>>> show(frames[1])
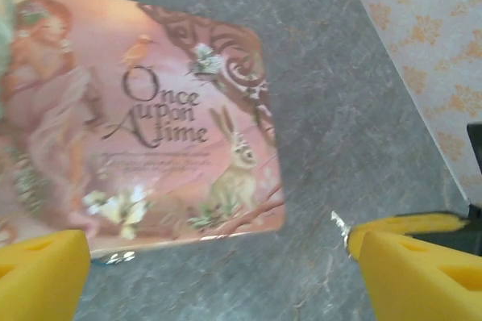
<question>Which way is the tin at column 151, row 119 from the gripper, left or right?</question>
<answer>Left.</answer>
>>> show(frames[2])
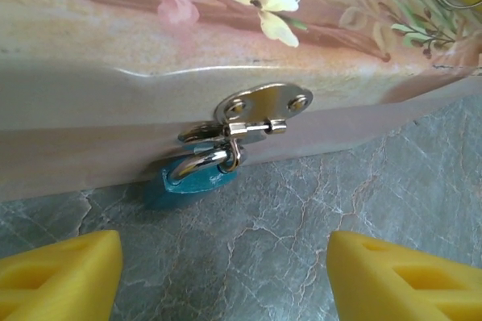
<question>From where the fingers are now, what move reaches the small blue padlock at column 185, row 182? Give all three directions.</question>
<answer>12 mm left / 15 mm up / 10 mm forward.</answer>
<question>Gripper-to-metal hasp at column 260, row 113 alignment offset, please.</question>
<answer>8 mm right / 45 mm up.</answer>
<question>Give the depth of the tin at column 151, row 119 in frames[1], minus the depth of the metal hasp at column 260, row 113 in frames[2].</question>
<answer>150 mm.</answer>
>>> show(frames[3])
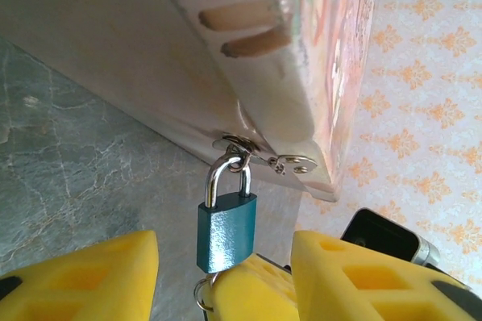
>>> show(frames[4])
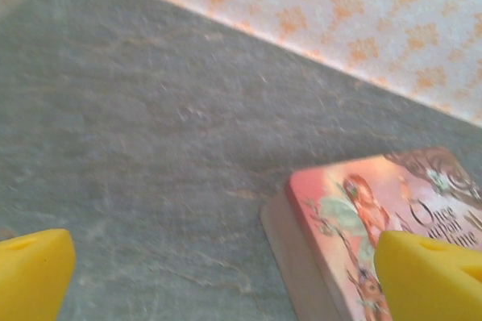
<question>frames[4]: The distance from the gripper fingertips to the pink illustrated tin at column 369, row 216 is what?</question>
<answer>251 mm.</answer>
